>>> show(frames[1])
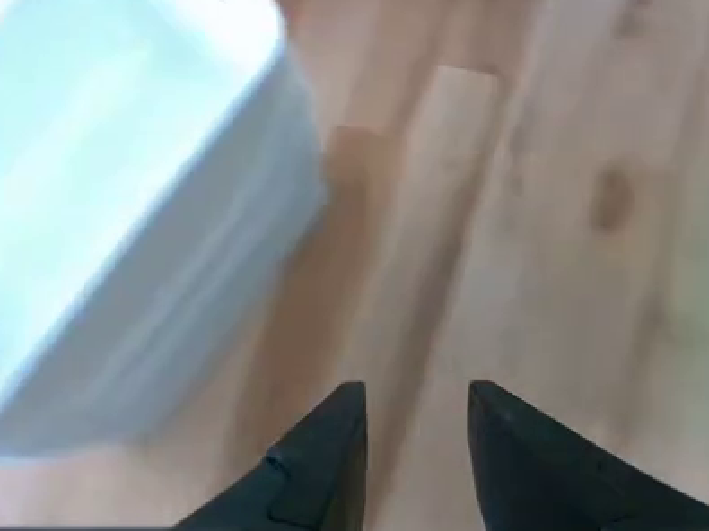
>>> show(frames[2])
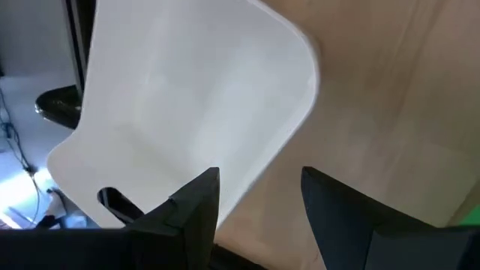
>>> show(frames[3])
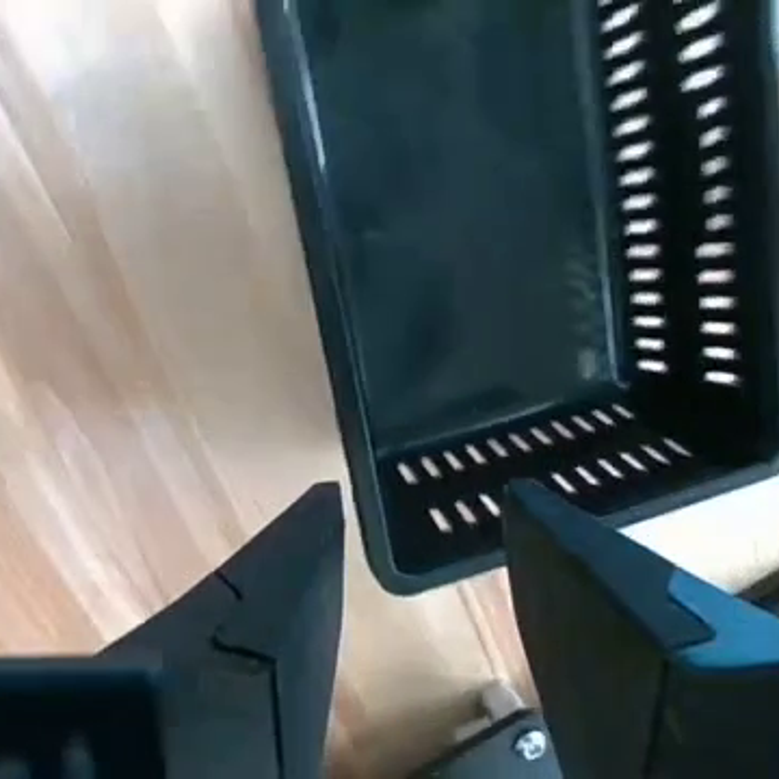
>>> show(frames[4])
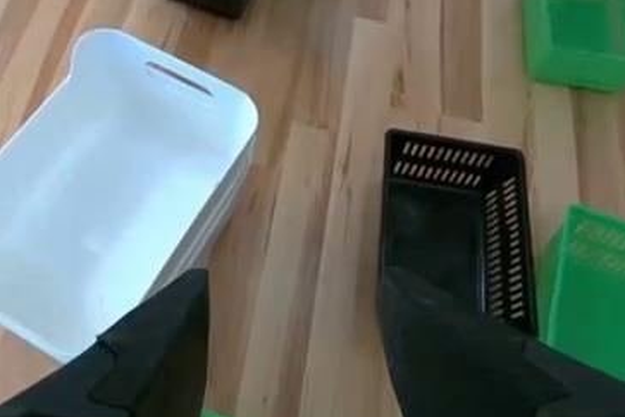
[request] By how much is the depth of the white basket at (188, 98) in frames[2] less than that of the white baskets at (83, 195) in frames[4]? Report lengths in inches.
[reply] 8.6 in
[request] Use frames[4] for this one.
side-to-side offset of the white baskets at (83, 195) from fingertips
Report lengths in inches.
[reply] left 5.5 in
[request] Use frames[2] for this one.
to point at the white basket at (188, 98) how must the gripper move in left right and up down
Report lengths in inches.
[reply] left 2.2 in, then up 0.6 in
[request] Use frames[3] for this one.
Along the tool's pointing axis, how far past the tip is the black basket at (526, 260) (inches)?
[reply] 4.5 in
